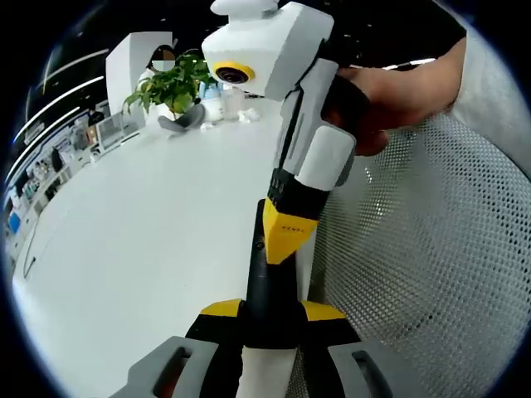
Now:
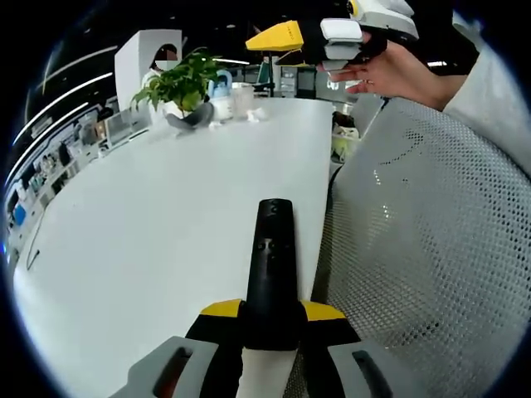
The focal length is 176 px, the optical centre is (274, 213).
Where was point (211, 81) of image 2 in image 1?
[202, 83]
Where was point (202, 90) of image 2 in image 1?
[193, 92]
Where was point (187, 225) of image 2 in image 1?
[183, 228]
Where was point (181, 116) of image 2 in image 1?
[172, 118]
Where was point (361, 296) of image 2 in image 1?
[357, 290]
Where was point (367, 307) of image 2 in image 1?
[364, 300]
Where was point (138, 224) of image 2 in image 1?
[133, 228]
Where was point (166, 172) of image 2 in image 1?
[159, 174]
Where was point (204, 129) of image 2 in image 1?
[196, 131]
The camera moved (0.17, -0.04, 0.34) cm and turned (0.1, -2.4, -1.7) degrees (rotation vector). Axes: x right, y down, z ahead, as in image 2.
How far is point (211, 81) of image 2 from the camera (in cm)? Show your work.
Same point in image 1: (202, 83)
Lens distortion: too large to triangulate
Estimated depth ~ 45.0 cm
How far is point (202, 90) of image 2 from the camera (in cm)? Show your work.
Same point in image 1: (193, 92)
Lens distortion: too large to triangulate
Estimated depth ~ 47.6 cm
